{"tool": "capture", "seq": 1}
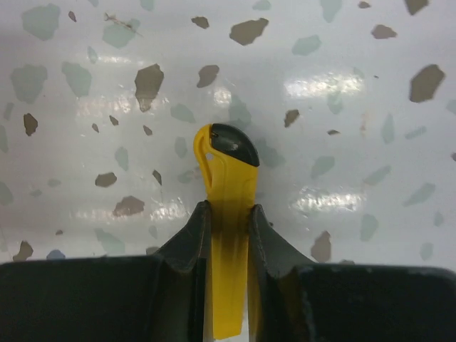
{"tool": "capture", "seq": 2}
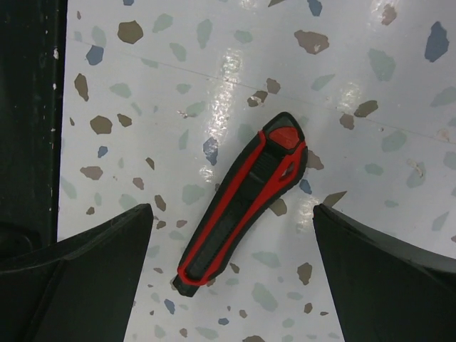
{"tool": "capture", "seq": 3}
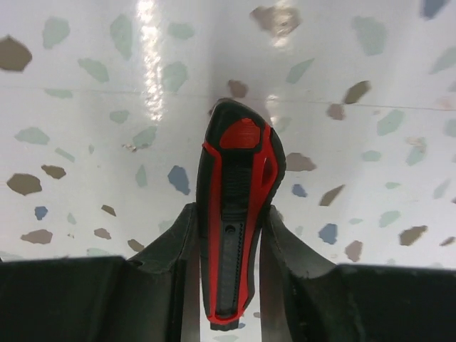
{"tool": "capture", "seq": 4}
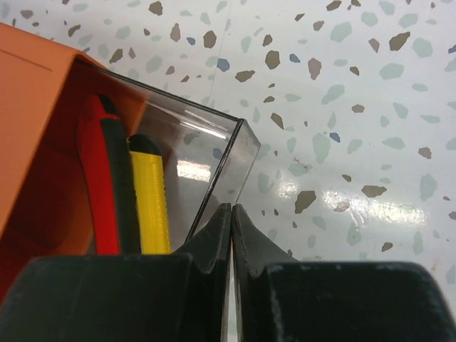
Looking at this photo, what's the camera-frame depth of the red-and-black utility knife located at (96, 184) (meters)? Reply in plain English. The camera sees the red-and-black utility knife located at (96, 184) at a depth of 0.182m.
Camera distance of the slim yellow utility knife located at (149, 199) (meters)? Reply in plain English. In camera coordinates, the slim yellow utility knife located at (149, 199) has a depth of 0.188m.
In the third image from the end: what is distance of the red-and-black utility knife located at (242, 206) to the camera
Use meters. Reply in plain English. As far as I can tell, the red-and-black utility knife located at (242, 206) is 0.185m from the camera.
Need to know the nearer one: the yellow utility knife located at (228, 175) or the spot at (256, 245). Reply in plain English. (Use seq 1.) Weighing the yellow utility knife located at (228, 175) against the spot at (256, 245) for camera distance, the nearer is the spot at (256, 245).
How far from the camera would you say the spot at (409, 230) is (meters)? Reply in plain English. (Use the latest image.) Measured from the camera, the spot at (409, 230) is 0.231m away.
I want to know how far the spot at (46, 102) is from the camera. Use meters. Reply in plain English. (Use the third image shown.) The spot at (46, 102) lies at roughly 0.135m from the camera.
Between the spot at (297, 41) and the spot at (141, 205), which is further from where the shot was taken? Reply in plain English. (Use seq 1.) Comparing how far the spot at (141, 205) and the spot at (297, 41) are from the camera, the farther is the spot at (141, 205).
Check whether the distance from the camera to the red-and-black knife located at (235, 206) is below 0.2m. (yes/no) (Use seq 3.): Yes
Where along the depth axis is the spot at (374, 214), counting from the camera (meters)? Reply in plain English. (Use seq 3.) The spot at (374, 214) has a depth from the camera of 0.177m.
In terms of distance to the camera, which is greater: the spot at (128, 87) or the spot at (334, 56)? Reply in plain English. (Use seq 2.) Given the spot at (128, 87) and the spot at (334, 56), the farther one from the lens is the spot at (128, 87).
